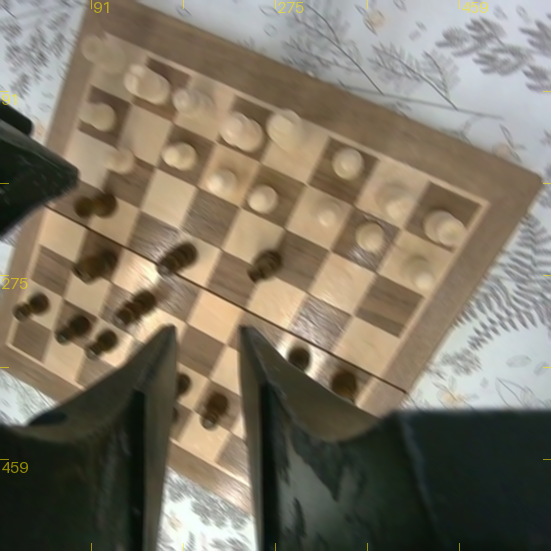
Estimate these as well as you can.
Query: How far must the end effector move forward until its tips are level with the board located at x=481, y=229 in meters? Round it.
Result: 0.10
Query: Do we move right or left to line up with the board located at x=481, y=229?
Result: right
